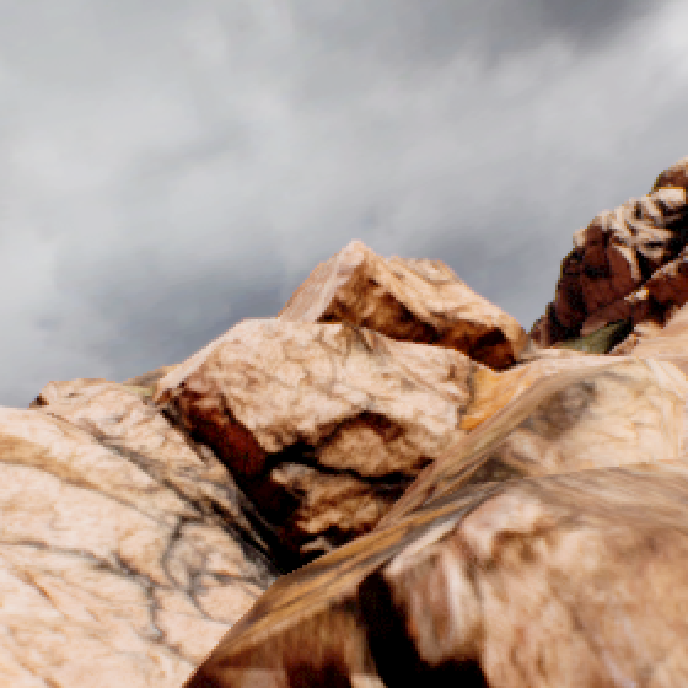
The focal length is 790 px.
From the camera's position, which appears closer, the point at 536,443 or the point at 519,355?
the point at 536,443

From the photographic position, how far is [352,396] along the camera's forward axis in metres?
20.2

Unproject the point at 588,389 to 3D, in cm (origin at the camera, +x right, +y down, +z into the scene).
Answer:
(411, 89, 1385)

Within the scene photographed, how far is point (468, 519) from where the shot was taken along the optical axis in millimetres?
7704

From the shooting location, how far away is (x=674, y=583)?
779cm

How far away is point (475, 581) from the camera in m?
7.27

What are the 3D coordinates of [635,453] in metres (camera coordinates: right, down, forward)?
(4.37, 1.76, 12.26)

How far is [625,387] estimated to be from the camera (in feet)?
45.9

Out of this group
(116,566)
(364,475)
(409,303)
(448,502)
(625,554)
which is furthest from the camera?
(409,303)

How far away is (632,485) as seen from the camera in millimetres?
9239

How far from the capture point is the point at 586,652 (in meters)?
7.43

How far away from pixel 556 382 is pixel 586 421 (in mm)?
2444

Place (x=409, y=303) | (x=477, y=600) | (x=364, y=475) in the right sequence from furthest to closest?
(x=409, y=303), (x=364, y=475), (x=477, y=600)

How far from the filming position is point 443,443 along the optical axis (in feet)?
63.1

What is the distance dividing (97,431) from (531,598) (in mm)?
15082

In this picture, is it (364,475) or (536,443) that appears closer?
(536,443)

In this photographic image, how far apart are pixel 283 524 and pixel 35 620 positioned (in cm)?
811

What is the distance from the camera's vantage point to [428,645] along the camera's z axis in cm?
730

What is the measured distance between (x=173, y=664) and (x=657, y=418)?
8889 millimetres

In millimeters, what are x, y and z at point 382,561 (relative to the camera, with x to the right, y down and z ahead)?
(401, 2371, 8247)

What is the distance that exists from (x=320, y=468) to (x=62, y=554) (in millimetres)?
6776

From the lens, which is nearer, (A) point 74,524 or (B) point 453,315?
(A) point 74,524

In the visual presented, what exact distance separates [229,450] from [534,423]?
979 centimetres
